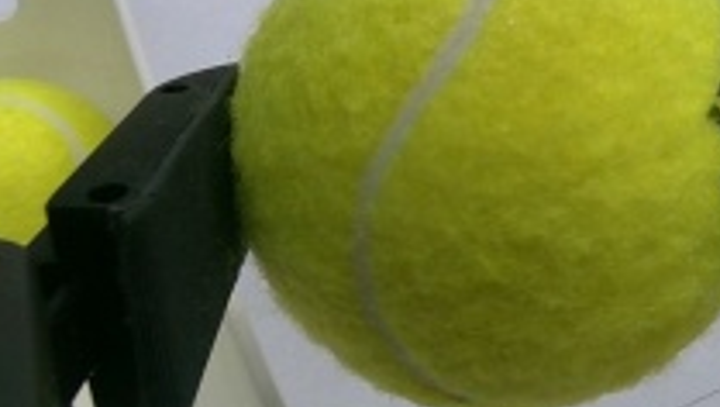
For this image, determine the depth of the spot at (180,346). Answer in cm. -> 8.6 centimeters
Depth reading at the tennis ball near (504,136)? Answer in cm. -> 7.5 centimeters
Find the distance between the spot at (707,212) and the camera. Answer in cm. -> 7.9 centimeters
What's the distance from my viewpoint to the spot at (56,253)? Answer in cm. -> 8.0 centimeters
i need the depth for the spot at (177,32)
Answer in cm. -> 33.2 centimeters
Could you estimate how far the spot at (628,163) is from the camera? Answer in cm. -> 7.5 centimeters
